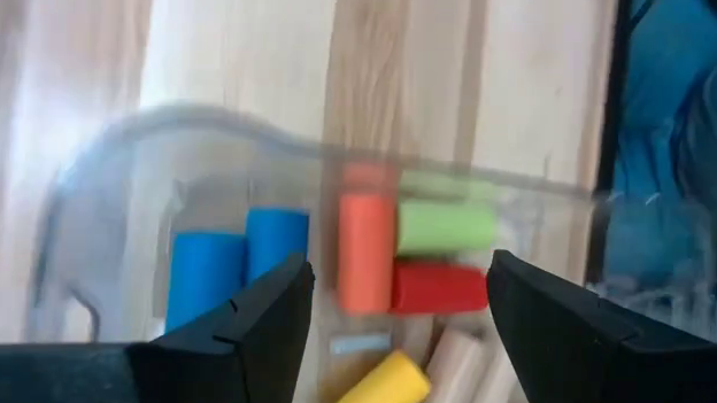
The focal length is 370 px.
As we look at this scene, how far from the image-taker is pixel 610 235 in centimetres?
30.7

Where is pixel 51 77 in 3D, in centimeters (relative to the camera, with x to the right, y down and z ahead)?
(-13.0, -5.3, 15.9)

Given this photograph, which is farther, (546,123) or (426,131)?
(546,123)

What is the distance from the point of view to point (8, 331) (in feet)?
0.511

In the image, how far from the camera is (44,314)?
0.526 feet

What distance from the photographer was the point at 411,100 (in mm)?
227

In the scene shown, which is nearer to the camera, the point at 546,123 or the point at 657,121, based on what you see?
the point at 546,123

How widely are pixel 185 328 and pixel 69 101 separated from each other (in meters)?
0.152

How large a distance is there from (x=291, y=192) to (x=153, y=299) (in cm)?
8.3

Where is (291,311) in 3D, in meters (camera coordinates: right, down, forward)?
(-0.015, 0.025, 0.083)

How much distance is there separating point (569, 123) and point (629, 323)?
0.258 m

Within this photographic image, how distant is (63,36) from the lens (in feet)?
0.526

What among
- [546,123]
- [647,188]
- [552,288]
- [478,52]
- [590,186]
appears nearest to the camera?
[552,288]

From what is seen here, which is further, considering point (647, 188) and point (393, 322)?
point (647, 188)

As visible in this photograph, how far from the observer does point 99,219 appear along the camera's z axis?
0.167 meters

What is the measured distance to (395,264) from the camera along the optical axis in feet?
0.645

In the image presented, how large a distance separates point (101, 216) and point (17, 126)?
0.047 metres

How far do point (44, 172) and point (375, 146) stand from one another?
0.157 metres

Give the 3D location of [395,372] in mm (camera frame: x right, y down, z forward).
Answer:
(21, 96, 205)

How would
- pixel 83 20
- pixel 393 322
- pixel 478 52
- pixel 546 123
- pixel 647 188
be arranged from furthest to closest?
pixel 647 188 > pixel 546 123 > pixel 478 52 > pixel 393 322 > pixel 83 20

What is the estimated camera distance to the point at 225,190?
0.187 m

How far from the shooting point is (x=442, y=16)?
0.234 m

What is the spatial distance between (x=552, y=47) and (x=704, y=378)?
28.3 cm
